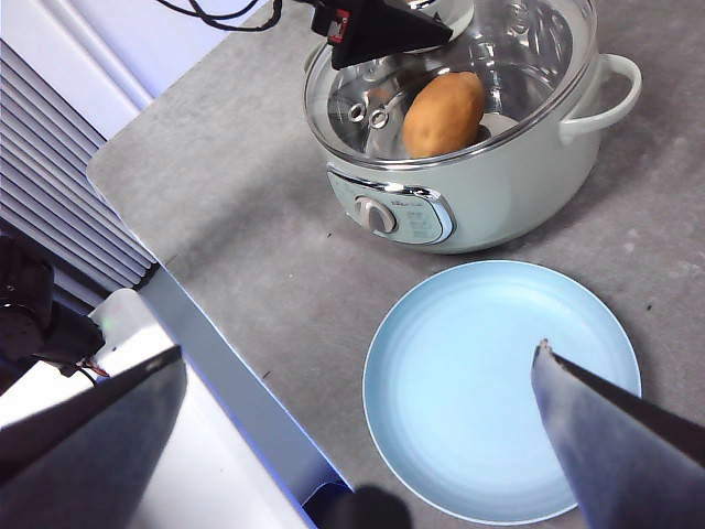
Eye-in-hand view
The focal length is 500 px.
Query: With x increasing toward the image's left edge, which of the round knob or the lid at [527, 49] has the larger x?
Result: The round knob
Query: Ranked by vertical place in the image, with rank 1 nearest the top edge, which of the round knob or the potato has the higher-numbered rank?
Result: The round knob
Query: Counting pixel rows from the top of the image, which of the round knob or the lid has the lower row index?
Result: The lid
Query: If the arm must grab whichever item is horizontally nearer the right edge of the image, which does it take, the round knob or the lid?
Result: The lid
